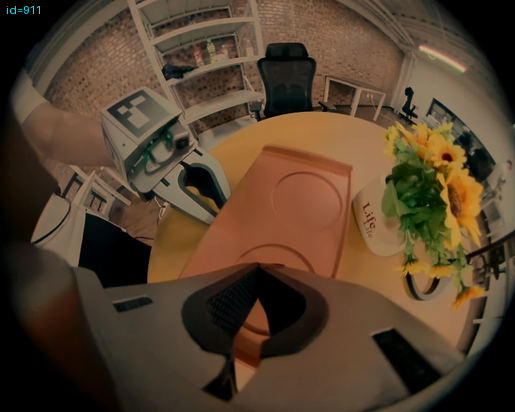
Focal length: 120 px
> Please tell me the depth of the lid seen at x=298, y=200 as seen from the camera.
13.4 cm
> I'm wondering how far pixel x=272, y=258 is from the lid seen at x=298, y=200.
6.9 cm
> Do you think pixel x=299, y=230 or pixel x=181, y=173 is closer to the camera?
pixel x=299, y=230
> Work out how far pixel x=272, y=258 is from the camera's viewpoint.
11.3 cm
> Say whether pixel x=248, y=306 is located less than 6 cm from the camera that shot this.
no
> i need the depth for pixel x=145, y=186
11.6 cm
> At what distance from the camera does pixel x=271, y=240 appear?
12.0 cm
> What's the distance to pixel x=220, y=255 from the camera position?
11.9 cm
